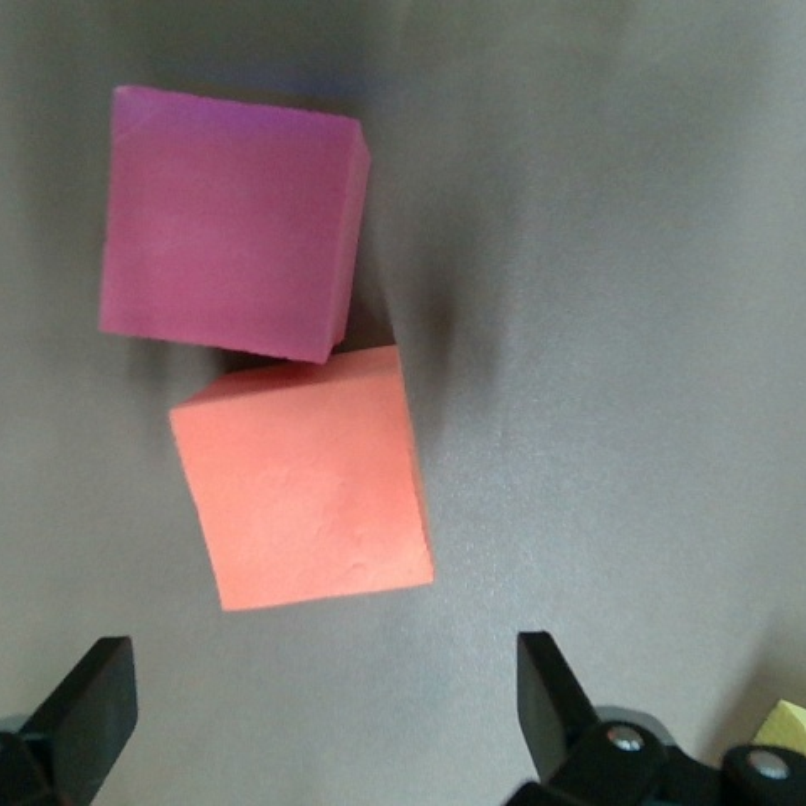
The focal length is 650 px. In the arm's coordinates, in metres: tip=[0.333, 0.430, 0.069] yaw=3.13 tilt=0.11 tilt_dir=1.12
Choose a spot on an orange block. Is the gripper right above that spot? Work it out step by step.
Orange block: at (308, 481)
Where the gripper would land: (333, 608)
Gap right in the picture ~ -0.005 m
Gap up in the picture ~ 0.037 m
Picture right, in the arm's axes = (cos(yaw), sin(yaw)) = (cos(3.13), sin(3.13)) = (-1.000, 0.012)
Picture up, in the arm's axes = (-sin(yaw), cos(yaw)) = (-0.012, -1.000)
Move = gap right * picture right + gap up * picture up = -0.005 * (-1.000, 0.012) + 0.037 * (-0.012, -1.000) = (0.005, -0.037) m
New position = tip + move = (0.333, 0.430) + (0.005, -0.037) = (0.338, 0.393) m
Length of the move = sqrt(0.005**2 + (-0.037)**2) = 0.037 m
Lined up (within 0.02 m)? 0.037 >= 0.02, so no
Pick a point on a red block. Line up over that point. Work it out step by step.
Red block: at (230, 227)
Where the gripper would land: (333, 608)
Gap right in the picture ~ -0.023 m
Gap up in the picture ~ 0.102 m
Picture right, in the arm's axes = (cos(yaw), sin(yaw)) = (cos(3.13), sin(3.13)) = (-1.000, 0.012)
Picture up, in the arm's axes = (-sin(yaw), cos(yaw)) = (-0.012, -1.000)
Move = gap right * picture right + gap up * picture up = -0.023 * (-1.000, 0.012) + 0.102 * (-0.012, -1.000) = (0.022, -0.102) m
New position = tip + move = (0.333, 0.430) + (0.022, -0.102) = (0.355, 0.328) m
Length of the move = sqrt(0.022**2 + (-0.102)**2) = 0.104 m
Lined up already (within 0.02 m)? 0.104 >= 0.02, so no
